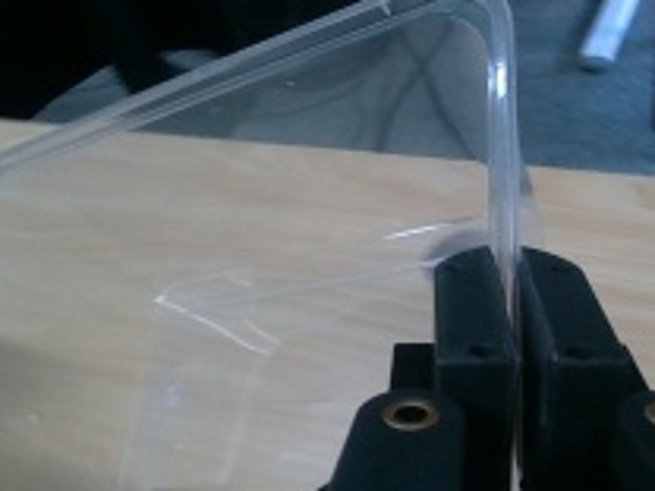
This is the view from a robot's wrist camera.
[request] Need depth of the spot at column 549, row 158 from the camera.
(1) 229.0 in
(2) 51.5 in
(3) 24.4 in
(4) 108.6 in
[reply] 2
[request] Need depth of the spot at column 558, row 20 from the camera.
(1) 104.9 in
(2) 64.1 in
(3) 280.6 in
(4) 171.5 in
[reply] 2
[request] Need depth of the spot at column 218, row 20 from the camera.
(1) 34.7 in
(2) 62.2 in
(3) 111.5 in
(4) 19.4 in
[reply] 2
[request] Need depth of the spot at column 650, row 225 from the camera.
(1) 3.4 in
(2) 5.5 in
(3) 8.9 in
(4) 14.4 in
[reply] 4
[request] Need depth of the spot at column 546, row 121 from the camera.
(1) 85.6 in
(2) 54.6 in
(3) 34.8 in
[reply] 2
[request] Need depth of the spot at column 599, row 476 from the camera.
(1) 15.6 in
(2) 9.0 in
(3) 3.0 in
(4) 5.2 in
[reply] 3
